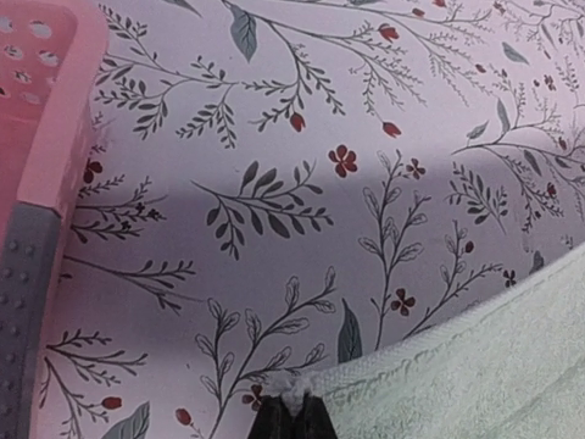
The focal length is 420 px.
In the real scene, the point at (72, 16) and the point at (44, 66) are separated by 3.6 centimeters, point to point.
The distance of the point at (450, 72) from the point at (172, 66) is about 18.3 centimeters.
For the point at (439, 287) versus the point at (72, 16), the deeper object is the point at (439, 287).
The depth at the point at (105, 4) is 19.2 centimeters.
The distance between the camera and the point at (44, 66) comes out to 12.5 centimeters.
